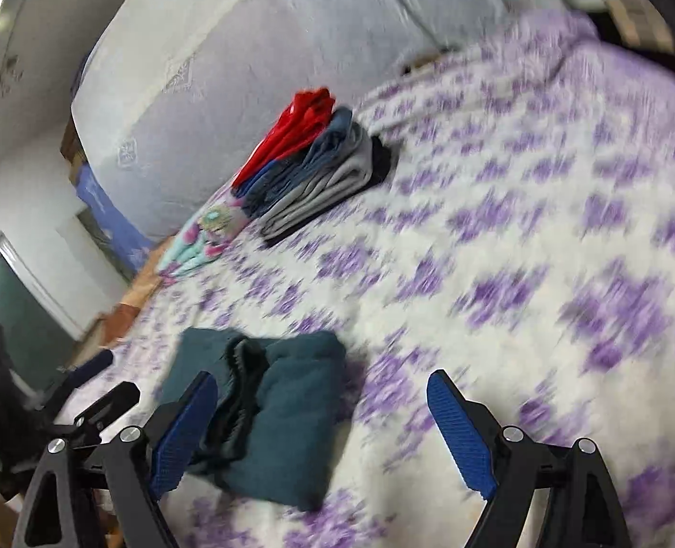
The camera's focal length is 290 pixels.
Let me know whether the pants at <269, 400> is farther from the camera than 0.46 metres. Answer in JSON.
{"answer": false}

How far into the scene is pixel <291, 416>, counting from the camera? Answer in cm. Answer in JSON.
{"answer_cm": 18.0}

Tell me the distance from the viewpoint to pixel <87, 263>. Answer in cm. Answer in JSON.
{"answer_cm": 144.4}

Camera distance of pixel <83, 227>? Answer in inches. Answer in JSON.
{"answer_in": 57.0}

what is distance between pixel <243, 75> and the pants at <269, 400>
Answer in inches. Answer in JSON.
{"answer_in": 37.3}

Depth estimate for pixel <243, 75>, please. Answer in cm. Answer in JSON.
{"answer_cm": 74.6}

